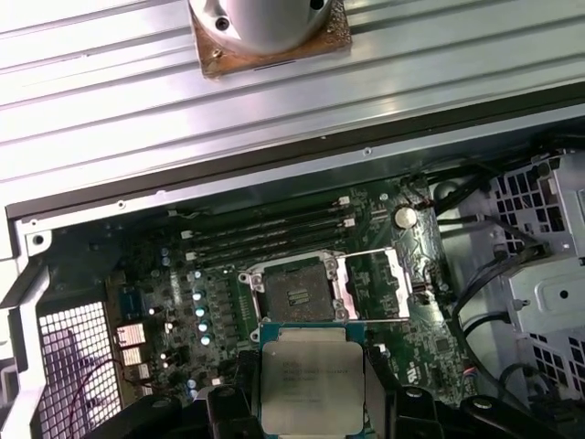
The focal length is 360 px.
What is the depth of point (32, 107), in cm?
37.5
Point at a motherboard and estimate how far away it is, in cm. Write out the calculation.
Pixel: (350, 253)
Opposite edges: (117, 335), (450, 287)
Apparent size = sqrt((450 - 117)^2 + (335 - 287)^2) = 336 px
Real size ≈ 30.2 cm
Depth = focal length * real size / apparent size = 360 * 30.2 / 336 = 32.4 cm
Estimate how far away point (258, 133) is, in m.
0.372
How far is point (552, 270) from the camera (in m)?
0.257
